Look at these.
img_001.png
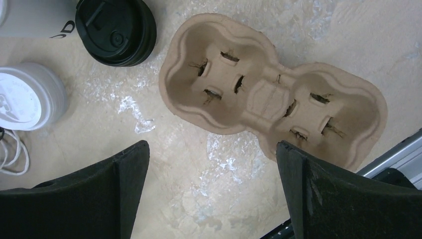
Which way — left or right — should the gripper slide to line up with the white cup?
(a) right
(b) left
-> (b) left
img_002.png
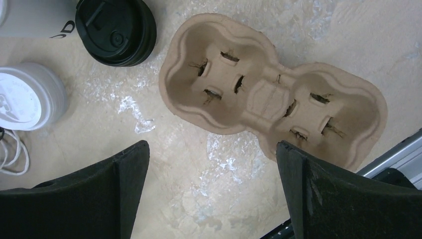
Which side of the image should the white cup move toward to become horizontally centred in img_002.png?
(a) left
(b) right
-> (b) right
